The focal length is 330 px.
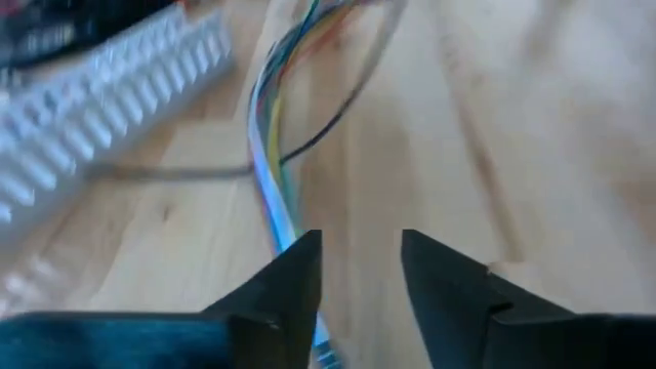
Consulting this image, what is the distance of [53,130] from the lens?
22.0 centimetres

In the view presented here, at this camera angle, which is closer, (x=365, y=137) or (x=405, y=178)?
(x=405, y=178)

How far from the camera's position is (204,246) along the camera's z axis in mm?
191

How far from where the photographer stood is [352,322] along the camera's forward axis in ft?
0.514

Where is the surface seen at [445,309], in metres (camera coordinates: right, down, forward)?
(0.026, 0.027, 0.075)

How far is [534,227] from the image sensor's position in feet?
0.592

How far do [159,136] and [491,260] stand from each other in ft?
0.811

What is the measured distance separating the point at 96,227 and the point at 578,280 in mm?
273

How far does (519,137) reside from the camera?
0.225m

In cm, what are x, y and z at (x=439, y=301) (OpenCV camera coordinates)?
(2.5, 2.7, 7.8)

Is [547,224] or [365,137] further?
[365,137]

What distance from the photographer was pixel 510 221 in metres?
0.184

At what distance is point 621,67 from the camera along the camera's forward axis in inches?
10.54

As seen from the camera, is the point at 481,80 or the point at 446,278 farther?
the point at 481,80

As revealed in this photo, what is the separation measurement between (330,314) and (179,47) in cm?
25.0

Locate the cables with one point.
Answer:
[269, 154]

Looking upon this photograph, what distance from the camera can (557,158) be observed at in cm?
21.0

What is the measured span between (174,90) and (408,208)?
219 mm
